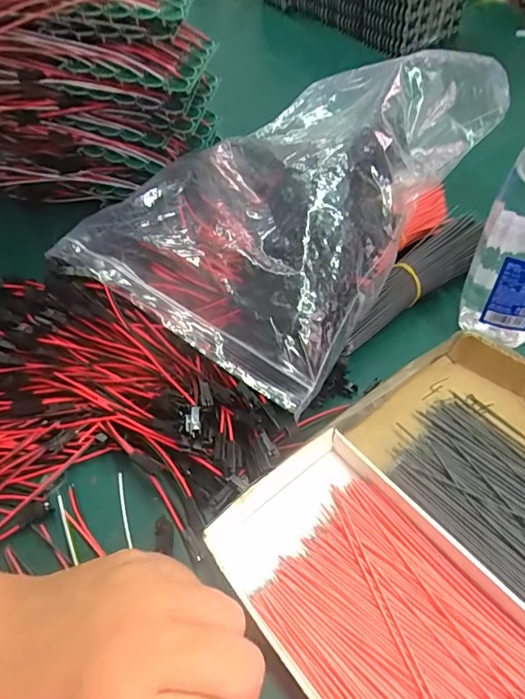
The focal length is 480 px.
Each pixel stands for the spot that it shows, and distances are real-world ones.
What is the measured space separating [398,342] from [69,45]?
1.070ft

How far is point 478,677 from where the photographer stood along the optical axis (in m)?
0.21

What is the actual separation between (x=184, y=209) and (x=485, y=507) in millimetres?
255

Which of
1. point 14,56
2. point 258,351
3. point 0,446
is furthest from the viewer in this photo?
point 14,56

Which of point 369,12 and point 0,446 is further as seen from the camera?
point 369,12

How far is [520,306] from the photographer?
291 millimetres

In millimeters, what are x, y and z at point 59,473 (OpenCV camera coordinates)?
(-120, 73, 285)

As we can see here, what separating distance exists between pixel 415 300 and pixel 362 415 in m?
0.10

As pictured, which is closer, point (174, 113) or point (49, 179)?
point (174, 113)

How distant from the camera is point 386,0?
1.954 feet

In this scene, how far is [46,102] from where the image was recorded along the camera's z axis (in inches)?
15.25

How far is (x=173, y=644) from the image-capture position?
16.6 centimetres

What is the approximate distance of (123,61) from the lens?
1.192 feet

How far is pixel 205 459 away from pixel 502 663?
0.542 ft

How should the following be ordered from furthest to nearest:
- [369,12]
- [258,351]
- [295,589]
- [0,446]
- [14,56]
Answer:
1. [369,12]
2. [14,56]
3. [0,446]
4. [258,351]
5. [295,589]

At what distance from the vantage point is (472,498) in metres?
0.25

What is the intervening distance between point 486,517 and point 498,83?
0.33 m

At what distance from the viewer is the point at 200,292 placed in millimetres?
310

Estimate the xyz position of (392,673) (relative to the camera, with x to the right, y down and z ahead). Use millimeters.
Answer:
(56, 141, 210)

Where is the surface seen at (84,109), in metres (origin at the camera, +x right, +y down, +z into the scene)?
(-0.142, -0.193, 0.387)

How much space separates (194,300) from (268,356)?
76 mm

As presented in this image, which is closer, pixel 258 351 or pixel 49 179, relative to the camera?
pixel 258 351

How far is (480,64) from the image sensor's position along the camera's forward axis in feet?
1.21
